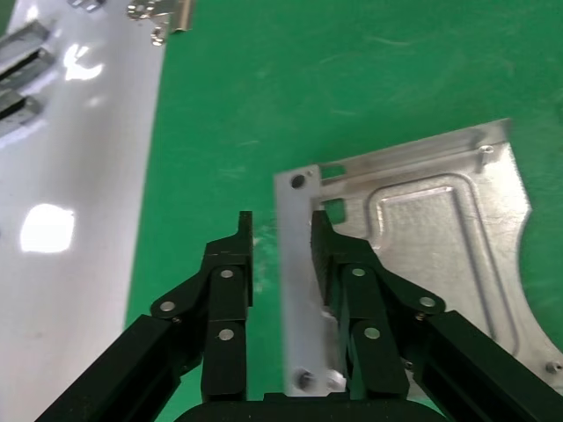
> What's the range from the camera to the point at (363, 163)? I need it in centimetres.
Roughly 20.4 cm.
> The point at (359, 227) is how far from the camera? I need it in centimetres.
Somewhere near 19.3 cm.
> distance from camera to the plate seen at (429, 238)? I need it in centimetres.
Roughly 18.1 cm from the viewpoint.
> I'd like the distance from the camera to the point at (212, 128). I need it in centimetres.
The camera is 25.2 cm from the point at (212, 128).
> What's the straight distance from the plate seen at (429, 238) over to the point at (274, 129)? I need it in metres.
It comes to 0.110 m.
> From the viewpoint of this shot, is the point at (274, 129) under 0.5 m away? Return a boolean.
true
